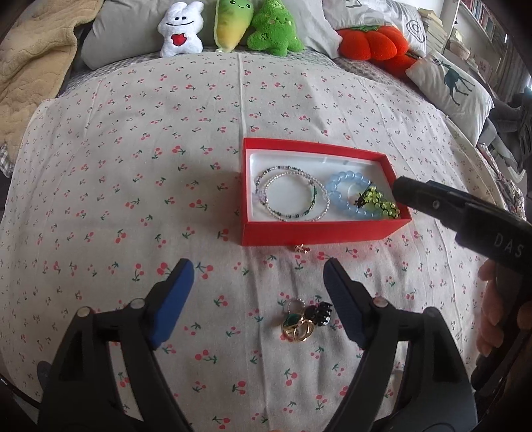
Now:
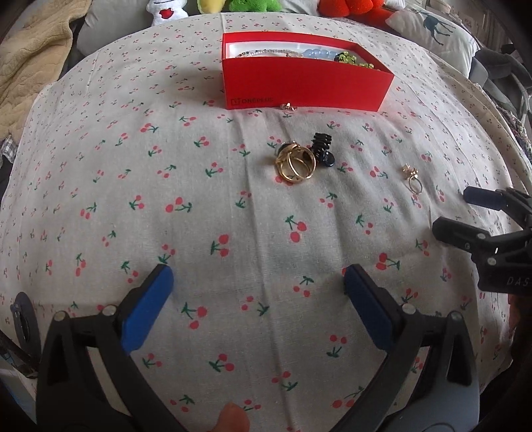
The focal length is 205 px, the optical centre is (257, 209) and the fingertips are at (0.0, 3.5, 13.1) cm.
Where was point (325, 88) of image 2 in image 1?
[341, 235]
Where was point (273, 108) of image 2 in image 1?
[287, 250]
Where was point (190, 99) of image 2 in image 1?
[204, 226]
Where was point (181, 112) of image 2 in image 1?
[195, 248]
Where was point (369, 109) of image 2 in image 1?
[376, 238]
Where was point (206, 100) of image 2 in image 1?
[220, 229]
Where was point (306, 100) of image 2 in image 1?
[319, 240]
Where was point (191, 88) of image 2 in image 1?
[203, 206]
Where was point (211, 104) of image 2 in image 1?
[225, 236]
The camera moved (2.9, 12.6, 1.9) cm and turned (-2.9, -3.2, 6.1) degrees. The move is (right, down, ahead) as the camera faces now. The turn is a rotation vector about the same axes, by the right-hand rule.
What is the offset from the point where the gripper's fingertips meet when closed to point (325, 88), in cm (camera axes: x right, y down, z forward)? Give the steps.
Same point in image 1: (341, 235)
Lens distortion: too large to triangulate
Depth by eye ≈ 16.7 cm
Right of the camera ≈ 6.7 cm
Down from the camera ≈ -11.7 cm
From the fingertips = (right, down, depth) - fingertips = (6.7, -11.7, 16.7) - (0.0, 3.5, 13.1) = (6.7, -15.2, 3.6) cm
Between the fingers? no
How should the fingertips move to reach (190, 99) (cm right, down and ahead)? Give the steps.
Same point in image 1: (204, 226)
Lens distortion: too large to triangulate
Depth by eye ≈ 18.1 cm
Right of the camera ≈ -6.8 cm
Down from the camera ≈ -11.3 cm
From the fingertips = (right, down, depth) - fingertips = (-6.8, -11.3, 18.1) - (0.0, 3.5, 13.1) = (-6.8, -14.8, 5.0) cm
Between the fingers? no
